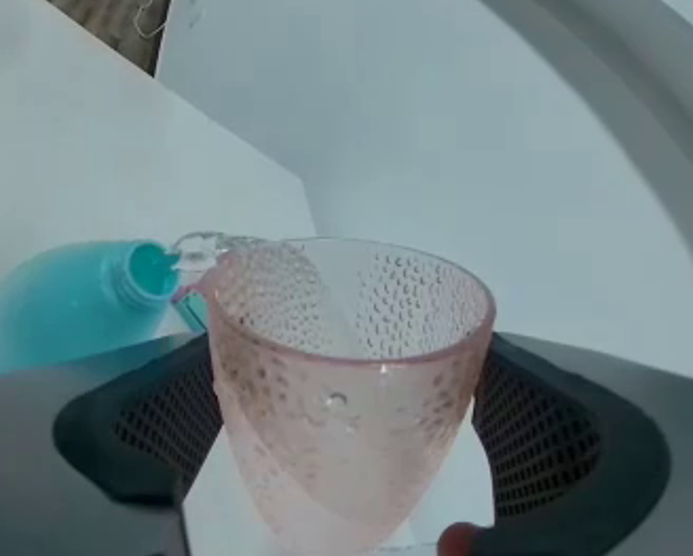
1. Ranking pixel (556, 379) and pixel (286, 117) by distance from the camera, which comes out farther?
pixel (286, 117)
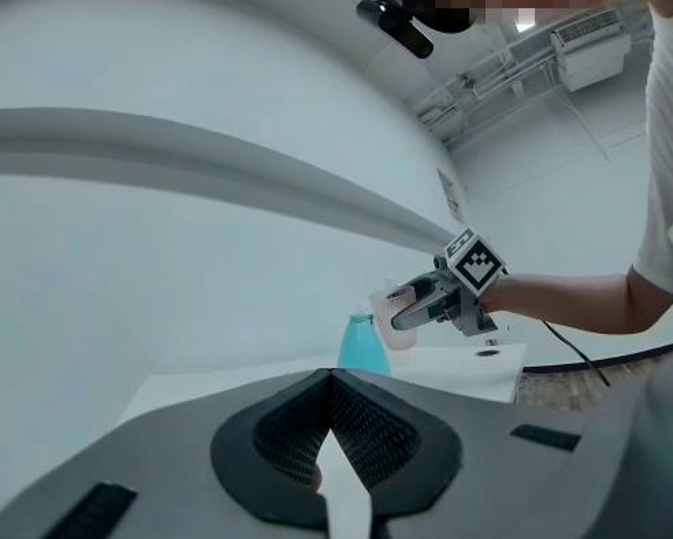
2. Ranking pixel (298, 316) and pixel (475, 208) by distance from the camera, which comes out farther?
pixel (475, 208)
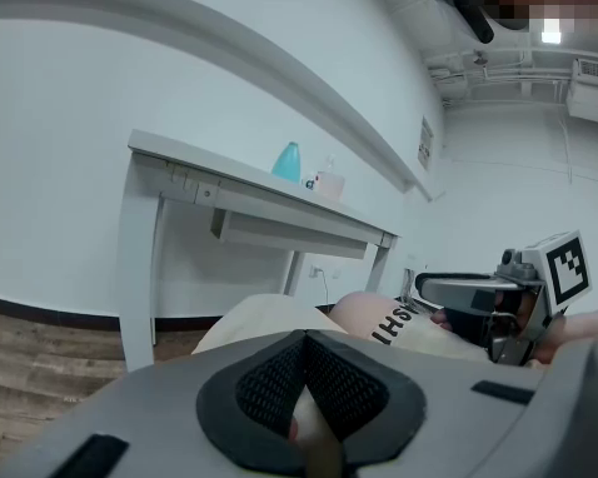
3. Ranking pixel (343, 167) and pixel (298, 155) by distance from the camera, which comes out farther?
pixel (343, 167)
